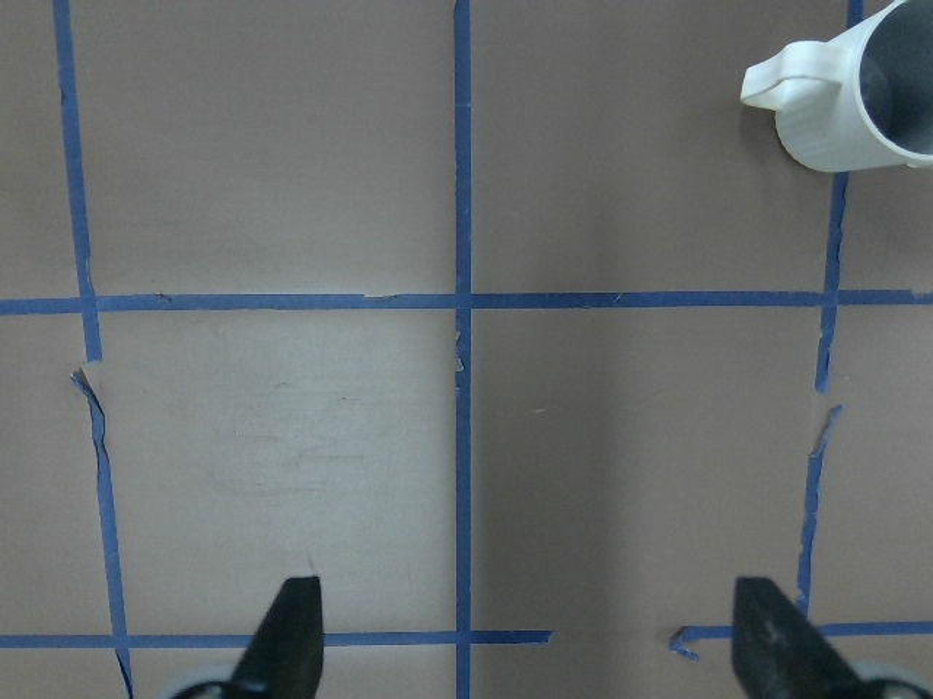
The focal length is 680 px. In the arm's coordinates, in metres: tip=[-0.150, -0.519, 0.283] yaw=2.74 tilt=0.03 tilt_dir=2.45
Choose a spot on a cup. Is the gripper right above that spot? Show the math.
Cup: at (850, 95)
Going straight down, the gripper lands at: (480, 386)
Gap right in the image: about 0.180 m
Gap up in the image: about 0.159 m
Image right, in the arm's axes = (cos(yaw), sin(yaw)) = (cos(2.74), sin(2.74)) = (-0.920, 0.391)
Image up, in the arm's axes = (-sin(yaw), cos(yaw)) = (-0.391, -0.920)
Move = gap right * image right + gap up * image up = 0.180 * (-0.920, 0.391) + 0.159 * (-0.391, -0.920) = (-0.228, -0.076) m
New position = tip + move = (-0.150, -0.519) + (-0.228, -0.076) = (-0.378, -0.595) m
Length of the move = sqrt((-0.228)^2 + (-0.076)^2) = 0.240 m
Lined up (within 0.02 m)? 0.240 >= 0.02, so no
